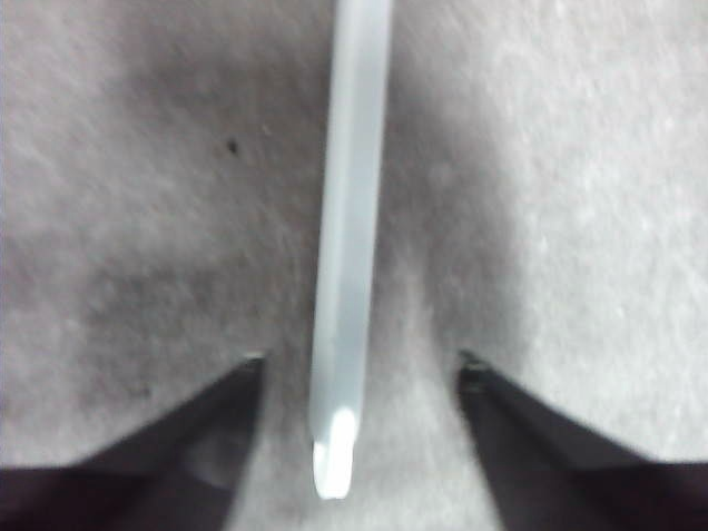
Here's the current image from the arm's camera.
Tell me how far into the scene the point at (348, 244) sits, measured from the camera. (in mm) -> around 150 mm
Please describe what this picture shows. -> A long, slender, pale item with a glossy surface lies on a mottled grey surface, with two dark gripper fingers visible at the bottom of the view.
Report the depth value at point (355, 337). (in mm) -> around 149 mm
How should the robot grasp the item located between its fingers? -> It should close its fingers gently on the two long sides of the item.
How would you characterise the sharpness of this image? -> Soft and rather blurry.
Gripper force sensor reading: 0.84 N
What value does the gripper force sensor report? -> 0.84 N
